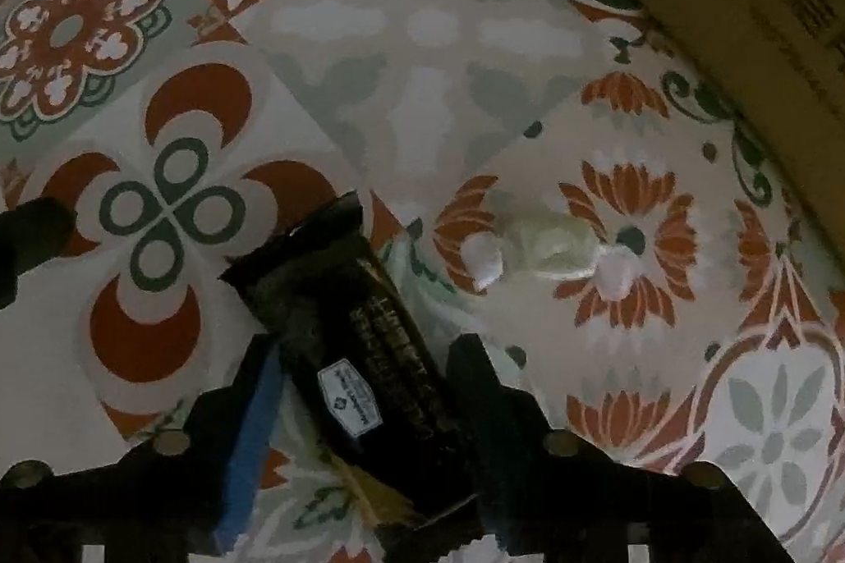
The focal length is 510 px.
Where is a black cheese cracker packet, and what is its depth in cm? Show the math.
Pixel: (355, 355)
Endpoints: (315, 420), (428, 356)
Apparent size = √((428 - 315)² + (420 - 356)²) = 130 px
Physical size ≈ 3.2 cm
Distance from the camera = focal length × physical size / apparent size = 510 × 3.2 / 130 = 12.6 cm
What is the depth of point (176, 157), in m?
0.14
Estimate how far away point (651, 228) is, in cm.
13.4
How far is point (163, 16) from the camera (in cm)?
15.8
